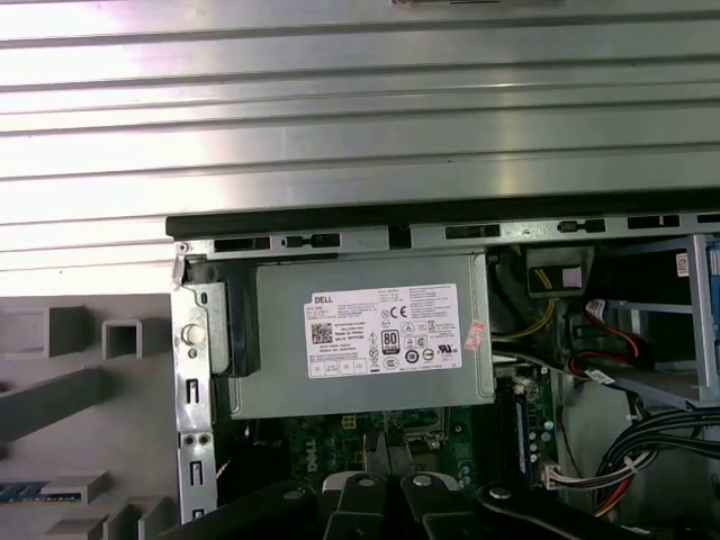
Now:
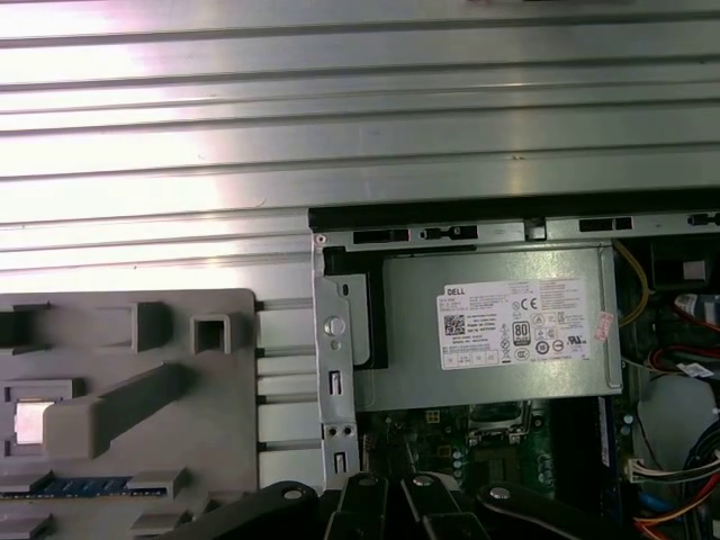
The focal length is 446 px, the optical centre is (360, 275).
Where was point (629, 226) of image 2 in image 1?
[497, 233]
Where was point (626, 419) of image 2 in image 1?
[546, 425]
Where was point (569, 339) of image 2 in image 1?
[440, 347]
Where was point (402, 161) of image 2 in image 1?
[325, 165]
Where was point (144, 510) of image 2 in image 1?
[63, 515]
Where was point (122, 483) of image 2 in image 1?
[38, 488]
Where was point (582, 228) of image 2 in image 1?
[448, 236]
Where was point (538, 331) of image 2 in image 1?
[407, 339]
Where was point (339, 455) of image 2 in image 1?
[195, 463]
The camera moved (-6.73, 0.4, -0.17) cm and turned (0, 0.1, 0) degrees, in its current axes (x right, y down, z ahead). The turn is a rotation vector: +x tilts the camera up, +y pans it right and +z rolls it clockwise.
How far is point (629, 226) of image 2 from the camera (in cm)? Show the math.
Same point in image 1: (497, 233)
Lens distortion: small
Corrected for the turn = (497, 233) rotated by (0, -0.1, 0) degrees = (496, 233)
Parallax in x = 496 - 629 = -133 px
Pixels from centre = 496 - 360 = 136 px
Depth = (focal length · move right - pixels from centre · move ahead) / parallax = (446 · (-6.73) - 136 · (-0.17)) / (-133) = (-3001.58 - (-23.12)) / (-133) = -2978.46 / (-133) = 22.4 cm
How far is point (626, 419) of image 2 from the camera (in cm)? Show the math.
Same point in image 1: (546, 425)
Lens distortion: small
Corrected for the turn = (546, 425) rotated by (0, -0.1, 0) degrees = (545, 425)
Parallax in x = 545 - 626 = -81 px
Pixels from centre = 545 - 360 = 185 px
Depth = (focal length · move right - pixels from centre · move ahead) / parallax = (446 · (-6.73) - 185 · (-0.17)) / (-81) = (-3001.58 - (-31.45)) / (-81) = -2970.13 / (-81) = 36.7 cm
